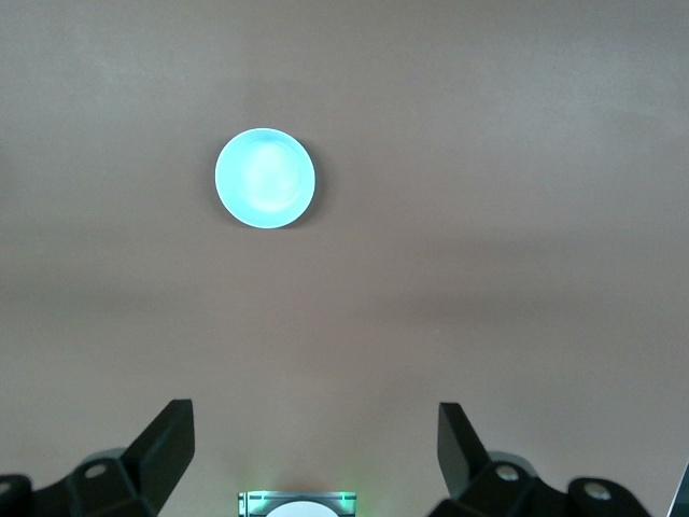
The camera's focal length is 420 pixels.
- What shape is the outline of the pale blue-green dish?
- The dish has a round outline.
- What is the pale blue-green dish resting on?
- A plain greyish surface
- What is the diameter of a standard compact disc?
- 12 centimetres
- The spot at pixel (x=389, y=245) — depth? Tell me briefly.
- That's 57.6 cm.
- How far away does the spot at pixel (x=321, y=277) sit from the point where this was shot? Tell me briefly.
- Approximately 58.2 cm.
- Depth of the blue bowl at (x=265, y=178) from the viewer? Tell me briefly.
- Close to 54.4 cm.
- What's the distance to the spot at pixel (x=96, y=385) from the camera position? Tell me briefly.
- Approximately 60.3 cm.
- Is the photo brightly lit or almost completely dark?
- Fairly brightly lit
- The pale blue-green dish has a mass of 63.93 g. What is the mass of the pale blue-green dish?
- The dish has a mass of 63.93 g.
